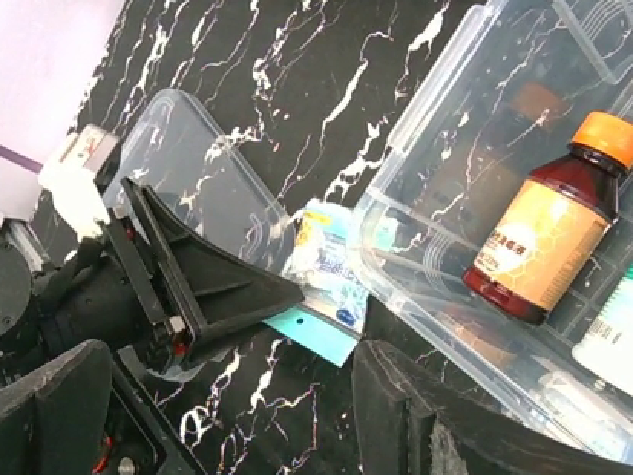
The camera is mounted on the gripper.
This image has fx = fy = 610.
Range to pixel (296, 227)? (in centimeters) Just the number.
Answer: 43.2
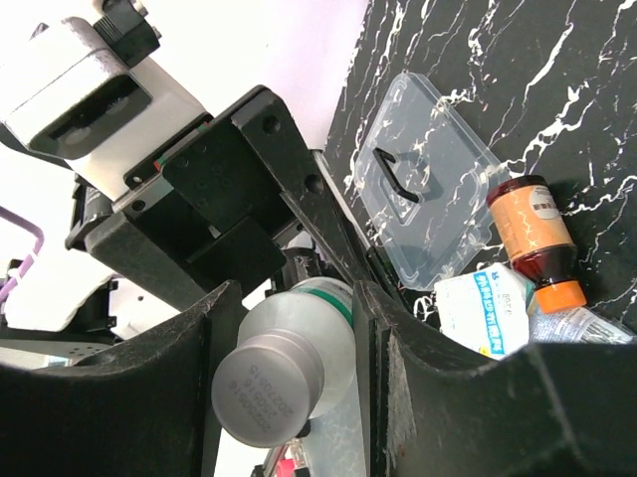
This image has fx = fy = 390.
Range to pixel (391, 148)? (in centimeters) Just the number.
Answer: 50.8
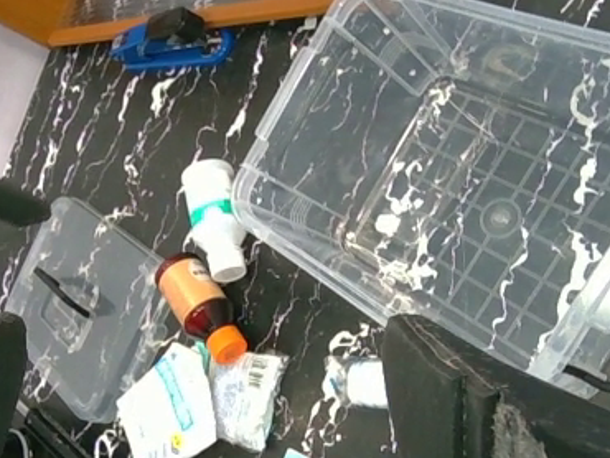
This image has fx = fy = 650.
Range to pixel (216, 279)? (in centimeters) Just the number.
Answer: 52.3
